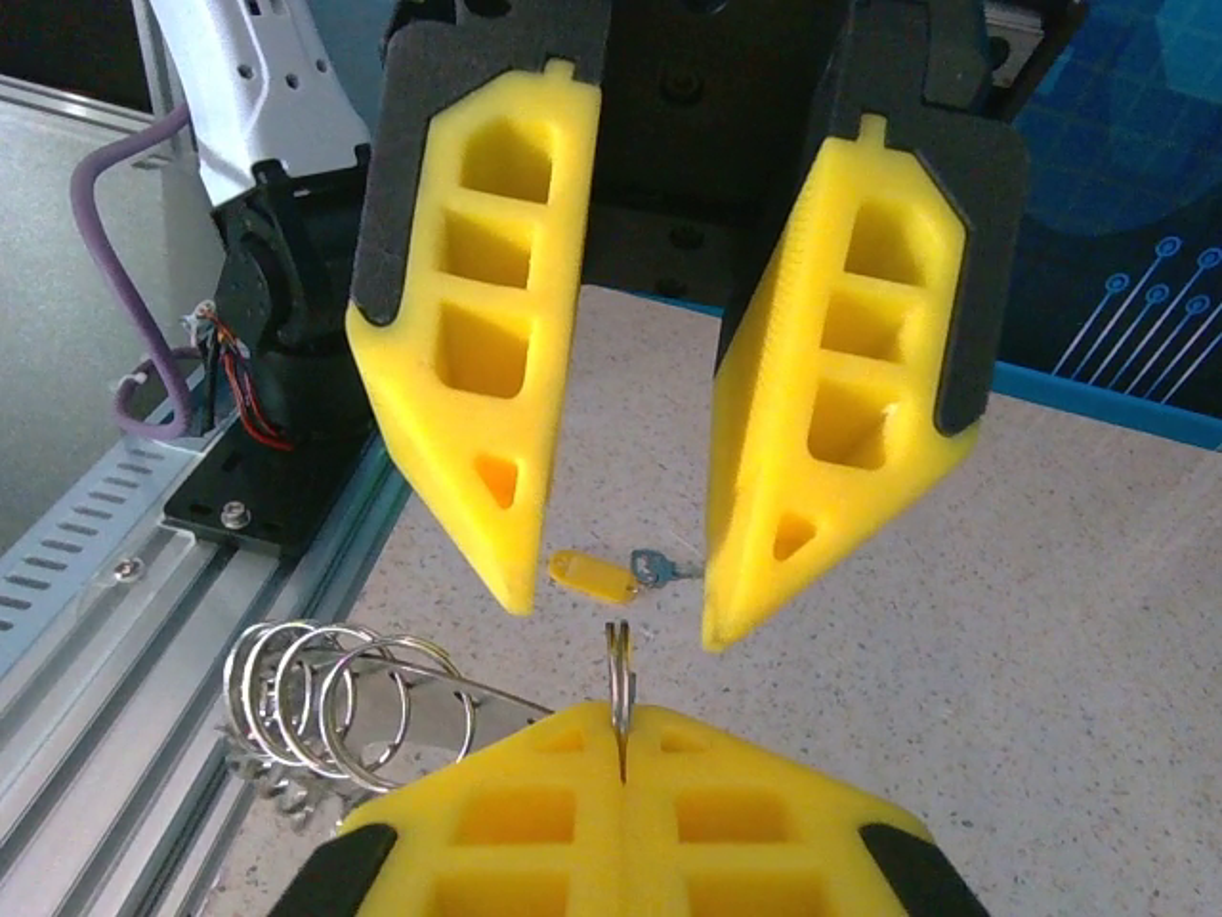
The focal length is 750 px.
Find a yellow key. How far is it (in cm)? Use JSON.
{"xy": [604, 581], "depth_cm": 38.9}
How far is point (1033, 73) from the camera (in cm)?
11.4
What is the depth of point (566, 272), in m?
0.09
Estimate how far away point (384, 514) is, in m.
0.40
